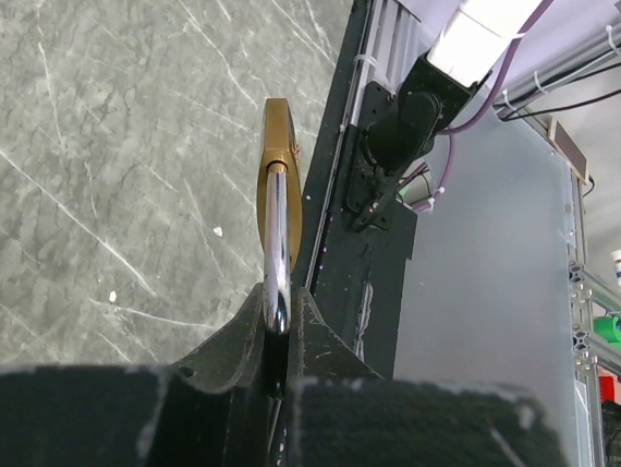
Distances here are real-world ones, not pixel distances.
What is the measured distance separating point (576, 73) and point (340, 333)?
56.2 cm

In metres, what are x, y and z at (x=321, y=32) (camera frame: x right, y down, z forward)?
(0.015, -0.257, 0.549)

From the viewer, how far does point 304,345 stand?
0.295 feet

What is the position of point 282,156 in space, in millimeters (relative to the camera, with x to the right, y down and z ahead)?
(-9, -25, 142)

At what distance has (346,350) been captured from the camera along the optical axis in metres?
0.089

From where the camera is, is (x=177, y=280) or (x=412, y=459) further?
(x=177, y=280)

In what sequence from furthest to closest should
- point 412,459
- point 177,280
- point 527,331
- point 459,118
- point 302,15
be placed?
1. point 459,118
2. point 527,331
3. point 302,15
4. point 177,280
5. point 412,459

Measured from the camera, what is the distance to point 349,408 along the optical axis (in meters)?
0.032

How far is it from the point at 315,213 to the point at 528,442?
1.425 feet

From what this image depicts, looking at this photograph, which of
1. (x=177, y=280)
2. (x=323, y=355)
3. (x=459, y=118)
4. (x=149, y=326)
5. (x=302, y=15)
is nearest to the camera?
(x=323, y=355)

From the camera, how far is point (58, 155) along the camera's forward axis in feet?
1.074

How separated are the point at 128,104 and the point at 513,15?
332 mm

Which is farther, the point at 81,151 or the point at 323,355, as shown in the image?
the point at 81,151

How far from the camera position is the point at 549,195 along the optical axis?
31.14 inches

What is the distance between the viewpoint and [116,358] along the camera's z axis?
0.310 meters

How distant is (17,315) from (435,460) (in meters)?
0.331

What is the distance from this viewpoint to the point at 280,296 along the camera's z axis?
111 mm

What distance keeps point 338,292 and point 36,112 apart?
31.0 cm

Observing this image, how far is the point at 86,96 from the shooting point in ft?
1.157

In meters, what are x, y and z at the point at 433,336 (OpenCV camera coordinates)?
(0.145, 0.122, 0.504)

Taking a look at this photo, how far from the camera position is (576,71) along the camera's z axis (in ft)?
2.155

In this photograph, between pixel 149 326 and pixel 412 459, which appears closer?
pixel 412 459

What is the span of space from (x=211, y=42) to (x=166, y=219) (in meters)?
0.205
